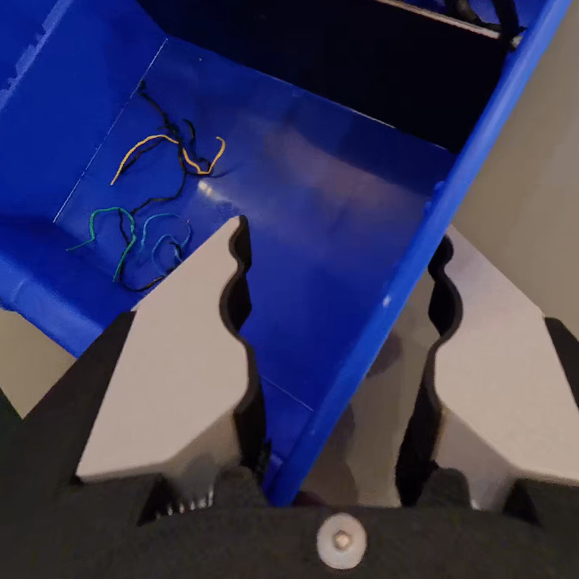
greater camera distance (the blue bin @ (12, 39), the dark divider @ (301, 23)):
the blue bin
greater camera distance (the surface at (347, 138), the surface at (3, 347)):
the surface at (3, 347)
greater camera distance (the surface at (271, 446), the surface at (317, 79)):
the surface at (317, 79)
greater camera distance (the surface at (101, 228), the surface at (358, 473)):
the surface at (101, 228)
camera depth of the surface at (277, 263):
0.19 m
